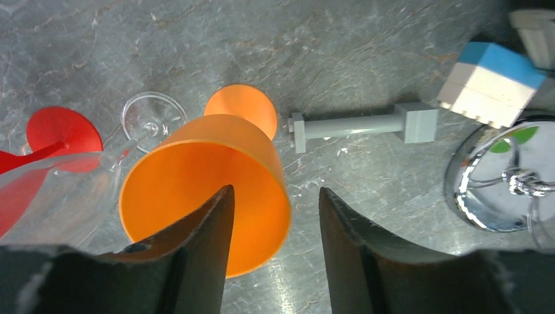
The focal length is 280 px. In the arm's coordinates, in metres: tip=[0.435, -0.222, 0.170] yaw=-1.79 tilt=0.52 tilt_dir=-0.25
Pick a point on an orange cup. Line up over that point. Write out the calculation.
Orange cup: pixel (218, 153)
Going straight down, the gripper lands at: (278, 191)
Gap right in the image ≈ -0.043 m
Gap up in the image ≈ 0.000 m
Image right, in the arm's axes = (cos(yaw), sin(yaw)) = (cos(-1.79), sin(-1.79)) = (-0.217, -0.976)
Image up, in the arm's axes = (-sin(yaw), cos(yaw)) = (0.976, -0.217)
Move = gap right × image right + gap up × image up = -0.043 × (-0.217, -0.976) + 0.000 × (0.976, -0.217) = (0.009, 0.042) m
Goal = tip + move = (0.435, -0.222) + (0.009, 0.042) = (0.444, -0.180) m
Distance to move = √(0.009² + 0.042²) = 0.043 m
Lined up to begin with (within 0.02 m)? 0.043 ≥ 0.02, so no
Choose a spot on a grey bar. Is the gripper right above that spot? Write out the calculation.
Grey bar: pixel (345, 127)
Going straight down, the gripper lands at: (278, 191)
Gap right in the image ≈ 0.066 m
Gap up in the image ≈ 0.002 m
Image right, in the arm's axes = (cos(yaw), sin(yaw)) = (cos(-1.79), sin(-1.79)) = (-0.217, -0.976)
Image up, in the arm's axes = (-sin(yaw), cos(yaw)) = (0.976, -0.217)
Move = gap right × image right + gap up × image up = 0.066 × (-0.217, -0.976) + 0.002 × (0.976, -0.217) = (-0.012, -0.065) m
Goal = tip + move = (0.435, -0.222) + (-0.012, -0.065) = (0.423, -0.287) m
Distance to move = √((-0.012)² + (-0.065)²) = 0.066 m
Lined up (within 0.02 m)? 0.066 ≥ 0.02, so no
